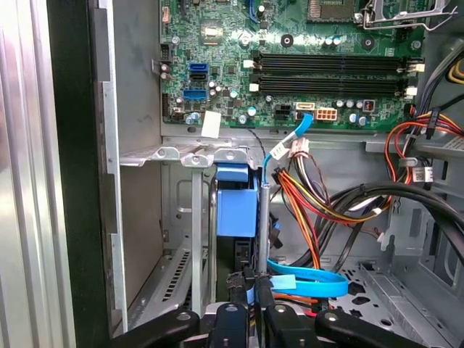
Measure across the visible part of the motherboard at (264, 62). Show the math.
Physical span ≈ 24.1 cm
Opposite edges: (159, 60), (422, 66)
Span in the image = sqrt((422 - 159)^2 + (66 - 60)^2) = 263 px
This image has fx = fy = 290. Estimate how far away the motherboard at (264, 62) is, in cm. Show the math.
Depth = focal length * physical span / span in the image = 290 * 24.1 / 263 = 26.6 cm
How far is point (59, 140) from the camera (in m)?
0.14
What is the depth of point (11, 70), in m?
0.31
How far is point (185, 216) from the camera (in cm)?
32.4
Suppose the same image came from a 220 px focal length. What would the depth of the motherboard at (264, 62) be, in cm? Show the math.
Depth = focal length * physical span / span in the image = 220 * 24.1 / 263 = 20.2 cm
